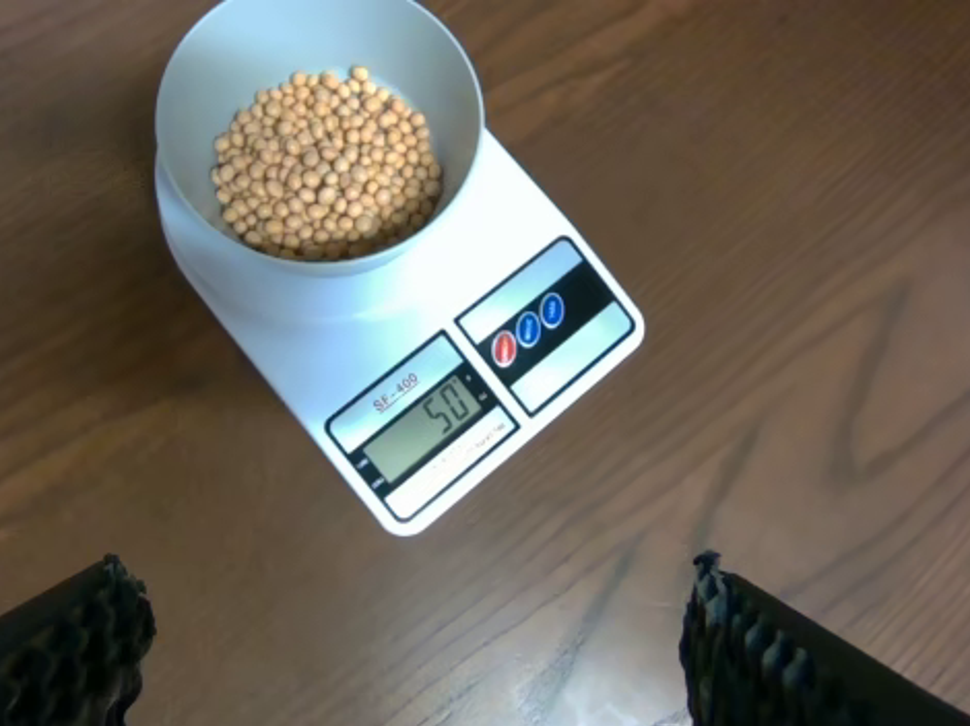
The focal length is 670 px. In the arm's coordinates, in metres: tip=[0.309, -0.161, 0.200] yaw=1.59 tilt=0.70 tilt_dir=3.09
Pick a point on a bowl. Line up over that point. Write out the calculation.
Bowl: pixel (259, 40)
Spot straight below the gripper: (389, 559)
Offset right in the image: about -0.059 m
Offset up in the image: about 0.202 m
Image right, in the arm's axes = (cos(yaw), sin(yaw)) = (cos(1.59), sin(1.59)) = (-0.019, 1.000)
Image up, in the arm's axes = (-sin(yaw), cos(yaw)) = (-1.000, -0.019)
Move = offset right * image right + offset up * image up = -0.059 * (-0.019, 1.000) + 0.202 * (-1.000, -0.019) = (-0.201, -0.063) m
Goal = tip + move = (0.309, -0.161) + (-0.201, -0.063) = (0.108, -0.224) m
Length of the move = sqrt((-0.201)^2 + (-0.063)^2) = 0.211 m
Already lined up (within 0.02 m)? 0.211 >= 0.02, so no
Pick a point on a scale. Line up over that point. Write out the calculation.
Scale: pixel (428, 347)
Spot straight below the gripper: (389, 559)
Offset right in the image: about 0.015 m
Offset up in the image: about 0.091 m
Image right, in the arm's axes = (cos(yaw), sin(yaw)) = (cos(1.59), sin(1.59)) = (-0.019, 1.000)
Image up, in the arm's axes = (-sin(yaw), cos(yaw)) = (-1.000, -0.019)
Move = offset right * image right + offset up * image up = 0.015 * (-0.019, 1.000) + 0.091 * (-1.000, -0.019) = (-0.091, 0.013) m
Goal = tip + move = (0.309, -0.161) + (-0.091, 0.013) = (0.218, -0.148) m
Length of the move = sqrt((-0.091)^2 + 0.013^2) = 0.092 m
Already lined up (within 0.02 m)? 0.092 >= 0.02, so no
